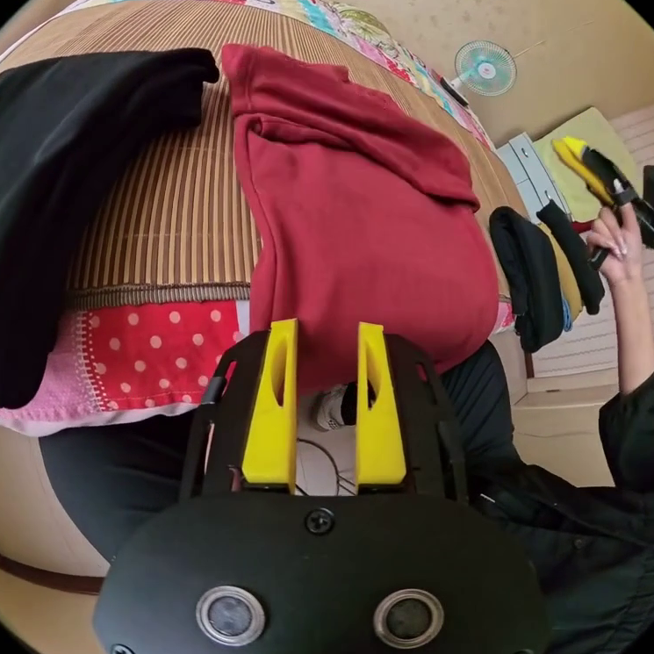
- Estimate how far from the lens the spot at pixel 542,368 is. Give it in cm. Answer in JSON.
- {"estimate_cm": 198.8}
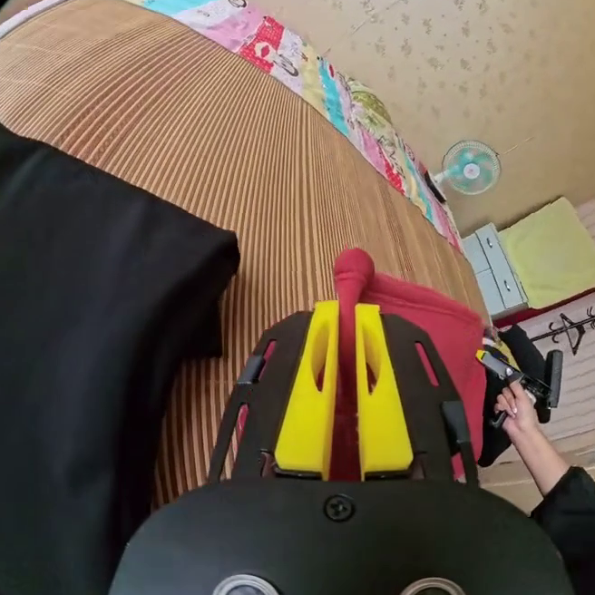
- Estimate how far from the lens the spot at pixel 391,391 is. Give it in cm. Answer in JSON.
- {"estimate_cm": 7.5}
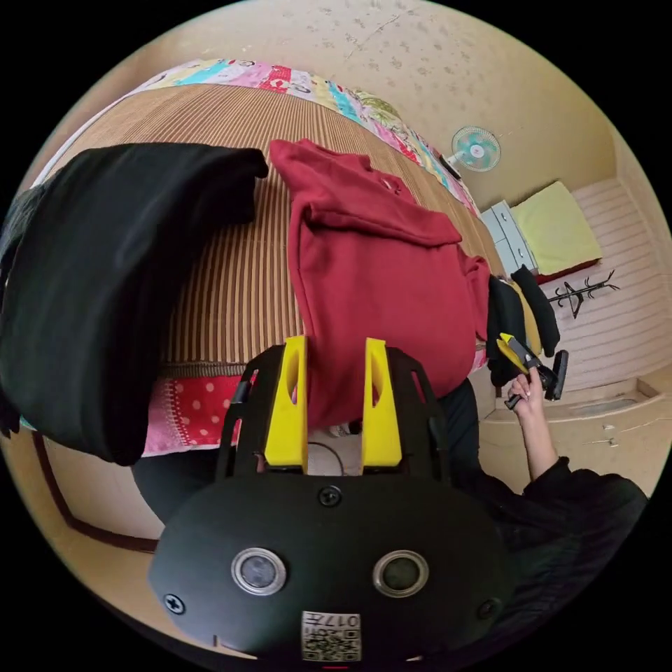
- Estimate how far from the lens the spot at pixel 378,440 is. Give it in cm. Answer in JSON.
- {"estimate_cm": 6.8}
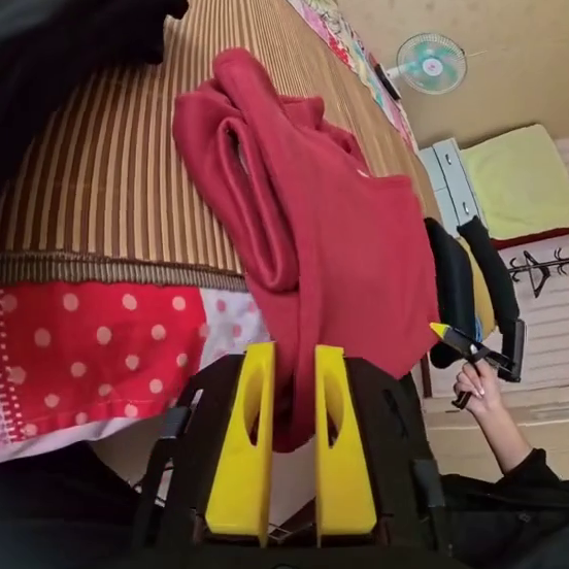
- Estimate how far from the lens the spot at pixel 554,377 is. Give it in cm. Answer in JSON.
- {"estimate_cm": 167.1}
